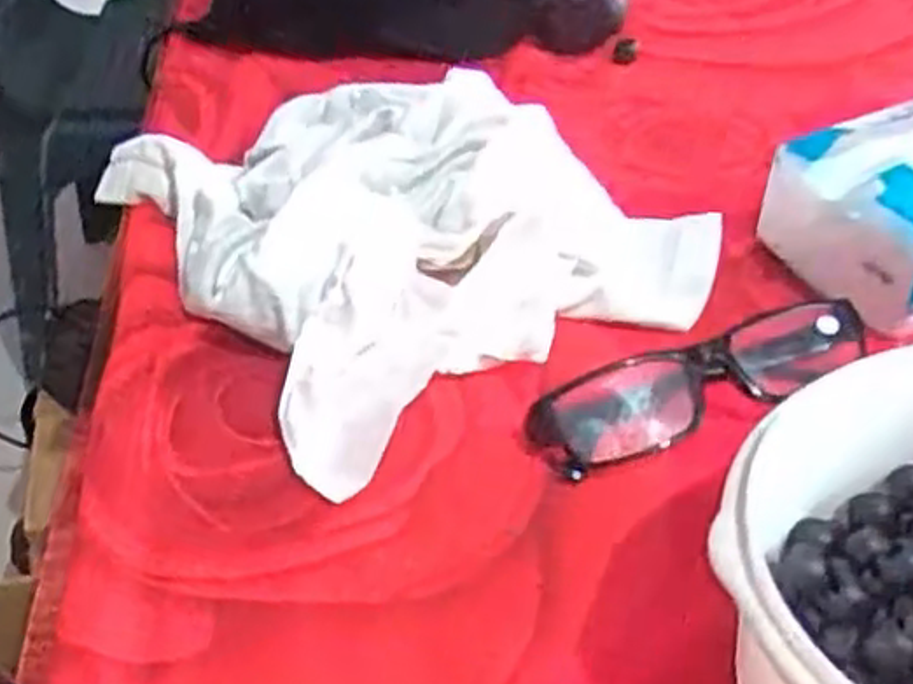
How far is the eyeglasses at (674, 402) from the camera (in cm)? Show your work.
Endpoints: (527, 443), (862, 321)
True span: about 13.3 cm
Span in the image = sqrt((862 - 527)^2 + (443 - 321)^2) = 357 px
Focal length: about 1120 px
Depth = focal length * true span / span in the image = 1120 * 13.3 / 357 = 41.7 cm
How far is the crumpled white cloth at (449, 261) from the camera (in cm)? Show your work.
Endpoints: (281, 435), (720, 216)
True span: about 22.5 cm
Span in the image = sqrt((720 - 281)^2 + (435 - 216)^2) = 491 px
Depth = focal length * true span / span in the image = 1120 * 22.5 / 491 = 51.3 cm
